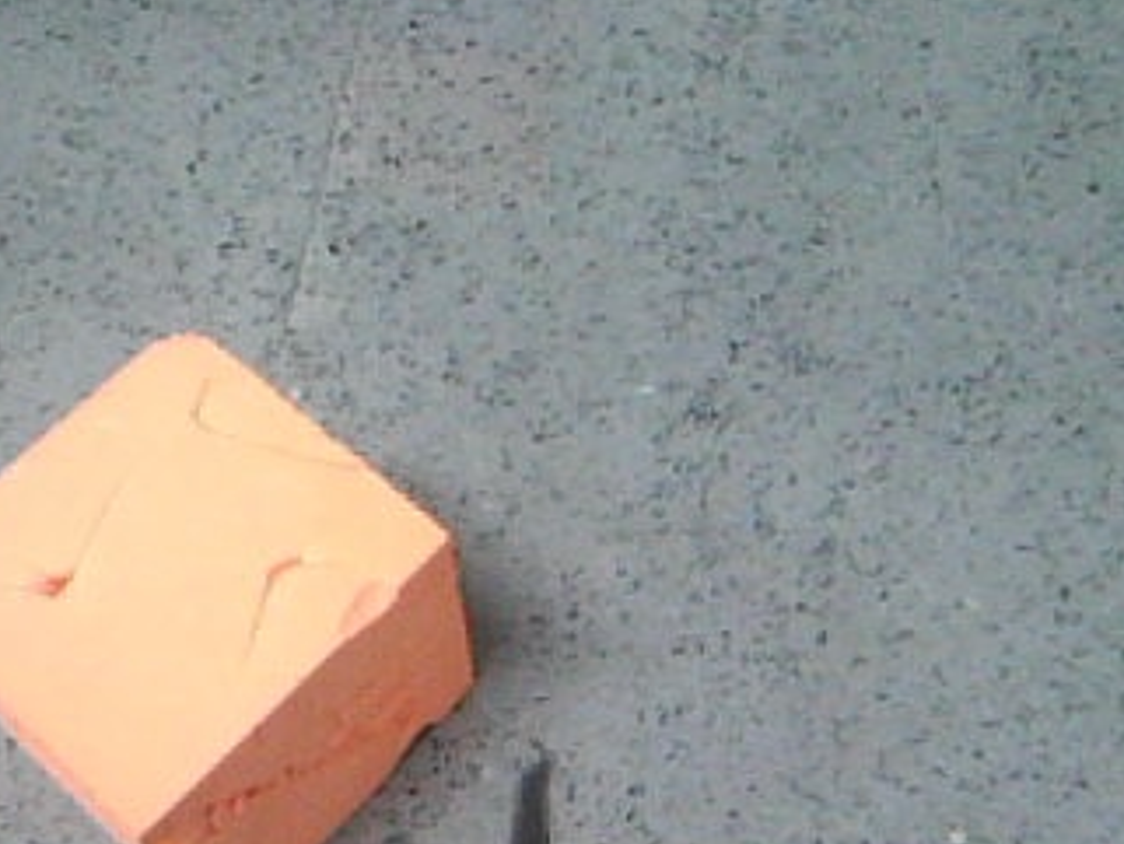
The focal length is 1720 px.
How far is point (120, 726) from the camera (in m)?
0.242
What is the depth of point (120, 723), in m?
0.242
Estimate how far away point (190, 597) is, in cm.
25.1
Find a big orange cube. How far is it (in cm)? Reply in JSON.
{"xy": [190, 593], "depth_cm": 25.1}
